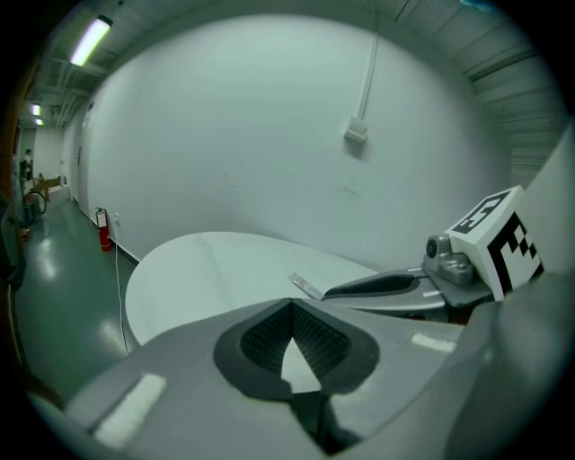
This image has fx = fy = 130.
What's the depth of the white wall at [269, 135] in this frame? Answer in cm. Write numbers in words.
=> fifty-two centimetres
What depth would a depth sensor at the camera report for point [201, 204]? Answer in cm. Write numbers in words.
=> sixty-four centimetres
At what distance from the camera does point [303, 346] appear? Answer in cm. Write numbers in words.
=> nine centimetres
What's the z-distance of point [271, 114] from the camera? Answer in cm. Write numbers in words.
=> forty-nine centimetres
